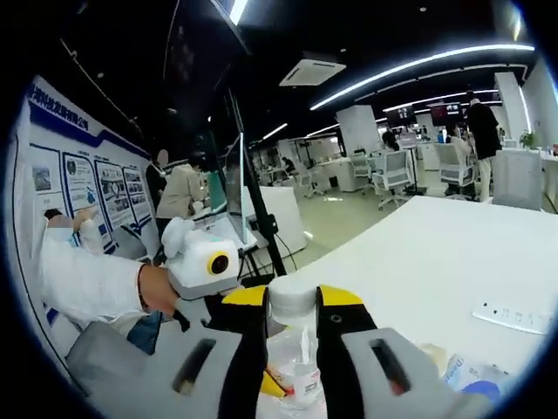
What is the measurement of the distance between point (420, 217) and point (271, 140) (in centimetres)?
521.9

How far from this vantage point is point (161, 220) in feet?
5.21

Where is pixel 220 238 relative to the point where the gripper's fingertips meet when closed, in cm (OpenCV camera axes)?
(-8.2, -1.9, 5.1)

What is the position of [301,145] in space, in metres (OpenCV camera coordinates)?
(0.377, -1.725, 5.239)

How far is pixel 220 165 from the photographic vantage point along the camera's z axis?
1.19 m

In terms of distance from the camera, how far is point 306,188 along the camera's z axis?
4765 mm

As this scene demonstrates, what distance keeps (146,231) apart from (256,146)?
3.88 meters

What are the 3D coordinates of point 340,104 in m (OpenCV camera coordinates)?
(1.600, -3.061, 4.919)

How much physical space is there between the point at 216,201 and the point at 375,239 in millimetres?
996

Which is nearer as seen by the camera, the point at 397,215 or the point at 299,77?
the point at 397,215

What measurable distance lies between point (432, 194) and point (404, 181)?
0.86 meters

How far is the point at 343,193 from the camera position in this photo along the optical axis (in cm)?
414.2

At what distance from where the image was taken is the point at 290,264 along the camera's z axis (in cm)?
194.8

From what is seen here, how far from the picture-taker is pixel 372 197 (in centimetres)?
333.4

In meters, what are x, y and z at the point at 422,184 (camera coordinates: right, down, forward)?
(2.842, -0.407, 3.141)

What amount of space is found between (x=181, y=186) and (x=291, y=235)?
1319 mm

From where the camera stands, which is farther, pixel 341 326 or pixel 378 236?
pixel 378 236

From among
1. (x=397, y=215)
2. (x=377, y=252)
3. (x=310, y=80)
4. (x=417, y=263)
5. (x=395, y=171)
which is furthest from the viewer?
(x=310, y=80)

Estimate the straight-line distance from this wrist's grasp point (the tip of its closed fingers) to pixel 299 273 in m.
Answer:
0.39

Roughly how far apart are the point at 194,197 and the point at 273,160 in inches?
152.88

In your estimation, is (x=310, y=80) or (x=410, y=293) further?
(x=310, y=80)

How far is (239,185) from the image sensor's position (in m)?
0.40

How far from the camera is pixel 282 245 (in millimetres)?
2053

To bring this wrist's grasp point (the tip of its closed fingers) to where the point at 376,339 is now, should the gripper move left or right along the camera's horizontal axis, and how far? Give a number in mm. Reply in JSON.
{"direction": "right", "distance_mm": 21}

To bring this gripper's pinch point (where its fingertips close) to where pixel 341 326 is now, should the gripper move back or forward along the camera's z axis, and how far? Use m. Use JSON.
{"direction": "back", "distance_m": 0.064}

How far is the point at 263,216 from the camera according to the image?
0.57m

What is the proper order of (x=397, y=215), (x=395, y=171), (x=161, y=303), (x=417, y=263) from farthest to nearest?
(x=395, y=171)
(x=397, y=215)
(x=417, y=263)
(x=161, y=303)
